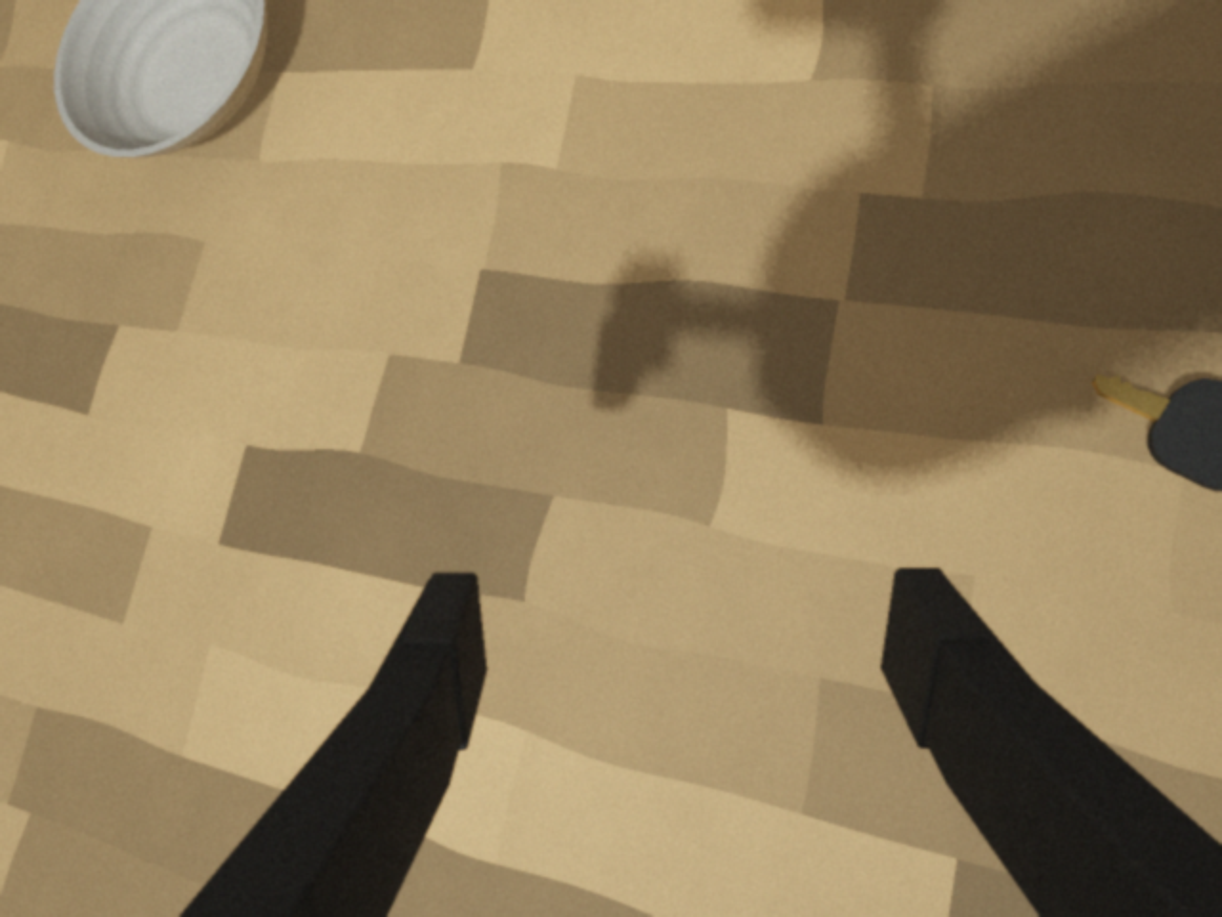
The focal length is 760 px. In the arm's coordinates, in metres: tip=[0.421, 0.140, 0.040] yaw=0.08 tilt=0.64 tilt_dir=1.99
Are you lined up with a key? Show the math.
Key: at (1179, 426)
Spot straight below the gripper: (734, 615)
Offset right in the picture ≈ 0.120 m
Offset up in the picture ≈ 0.049 m
Picture right, in the arm's axes = (cos(yaw), sin(yaw)) = (cos(0.08), sin(0.08)) = (0.997, 0.080)
Picture up, in the arm's axes = (-sin(yaw), cos(yaw)) = (-0.080, 0.997)
Move = offset right × picture right + offset up × picture up = 0.120 × (0.997, 0.080) + 0.049 × (-0.080, 0.997) = (0.116, 0.058) m
Goal = tip + move = (0.421, 0.140) + (0.116, 0.058) = (0.537, 0.198) m
Distance to move = √(0.116² + 0.058²) = 0.130 m
Lined up (within 0.02 m)? 0.130 ≥ 0.02, so no
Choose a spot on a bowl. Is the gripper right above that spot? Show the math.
Bowl: at (157, 71)
Spot straight below the gripper: (734, 615)
Offset right in the picture ≈ -0.236 m
Offset up in the picture ≈ 0.230 m
Picture right, in the arm's axes = (cos(yaw), sin(yaw)) = (cos(0.08), sin(0.08)) = (0.997, 0.080)
Picture up, in the arm's axes = (-sin(yaw), cos(yaw)) = (-0.080, 0.997)
Move = offset right × picture right + offset up × picture up = -0.236 × (0.997, 0.080) + 0.230 × (-0.080, 0.997) = (-0.254, 0.210) m
Goal = tip + move = (0.421, 0.140) + (-0.254, 0.210) = (0.167, 0.350) m
Distance to move = √((-0.254)² + 0.210²) = 0.330 m
Lined up (within 0.02 m)? 0.330 ≥ 0.02, so no
